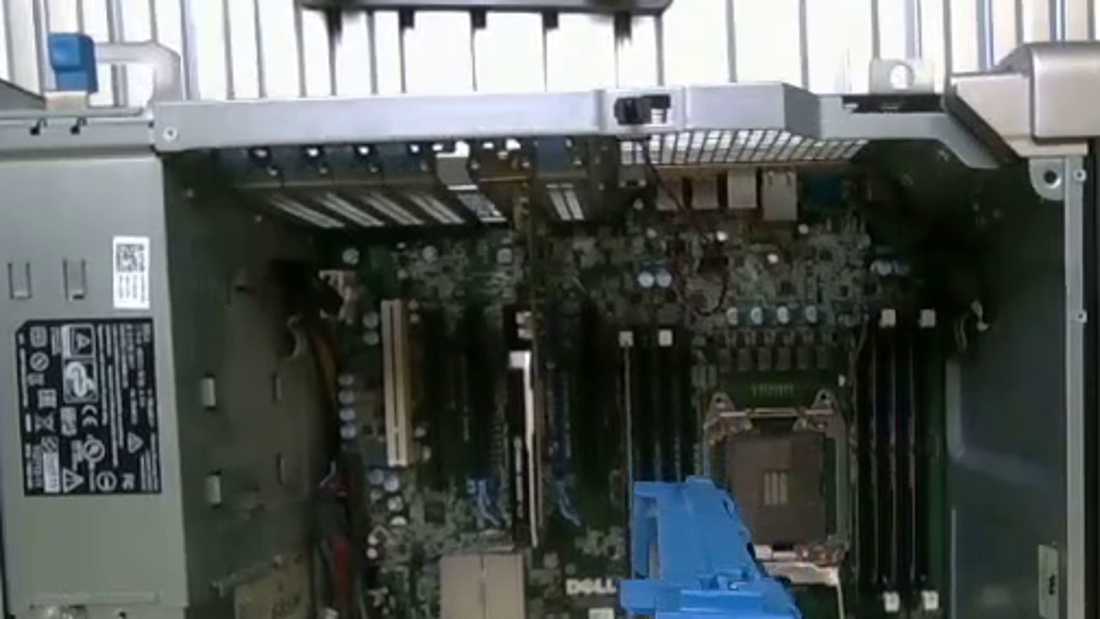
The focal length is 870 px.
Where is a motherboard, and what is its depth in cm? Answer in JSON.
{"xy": [534, 362], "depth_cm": 39.3}
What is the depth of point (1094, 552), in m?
0.329
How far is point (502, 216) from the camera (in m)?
0.432
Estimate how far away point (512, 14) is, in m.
0.465
